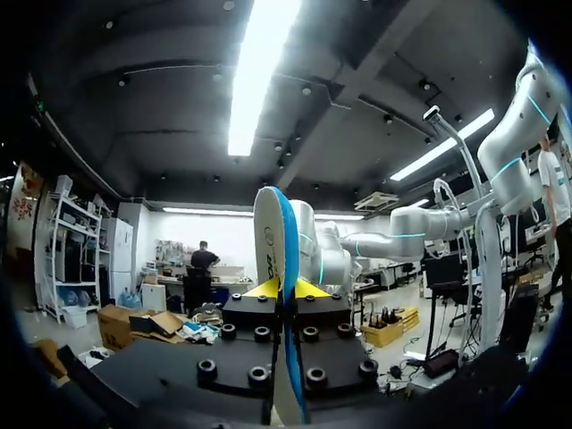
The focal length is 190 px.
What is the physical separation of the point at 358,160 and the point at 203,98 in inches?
139.15

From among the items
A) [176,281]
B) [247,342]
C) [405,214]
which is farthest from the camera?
[176,281]

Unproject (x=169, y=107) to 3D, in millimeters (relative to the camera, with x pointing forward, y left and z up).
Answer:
(2261, 1896, 1636)

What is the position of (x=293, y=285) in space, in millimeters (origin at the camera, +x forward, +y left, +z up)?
(98, -3, -42)

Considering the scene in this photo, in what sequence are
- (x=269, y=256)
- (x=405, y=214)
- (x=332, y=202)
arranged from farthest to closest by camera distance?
(x=332, y=202), (x=405, y=214), (x=269, y=256)

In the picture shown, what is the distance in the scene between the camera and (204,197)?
4.444 meters

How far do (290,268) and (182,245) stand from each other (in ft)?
16.710

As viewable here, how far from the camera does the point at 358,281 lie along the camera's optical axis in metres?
2.411

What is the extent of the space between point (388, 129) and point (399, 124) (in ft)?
0.897

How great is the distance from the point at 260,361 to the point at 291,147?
359.4 centimetres

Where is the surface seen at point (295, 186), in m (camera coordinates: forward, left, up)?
(5.229, -0.208, 0.653)

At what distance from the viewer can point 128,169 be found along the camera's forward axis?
3276 millimetres

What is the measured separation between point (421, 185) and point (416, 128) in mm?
2148

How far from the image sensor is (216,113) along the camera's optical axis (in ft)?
8.569

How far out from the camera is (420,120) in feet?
8.413

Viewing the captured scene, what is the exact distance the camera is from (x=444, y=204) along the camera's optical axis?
672mm

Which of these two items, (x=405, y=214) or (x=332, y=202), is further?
(x=332, y=202)

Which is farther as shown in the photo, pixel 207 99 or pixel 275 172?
pixel 275 172

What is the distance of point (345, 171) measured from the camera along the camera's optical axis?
4.627 meters

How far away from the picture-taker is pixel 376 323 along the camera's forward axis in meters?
1.840

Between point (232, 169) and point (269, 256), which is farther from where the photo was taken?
point (232, 169)

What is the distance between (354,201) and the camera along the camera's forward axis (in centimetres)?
569.1

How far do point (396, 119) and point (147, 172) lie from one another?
5730 mm
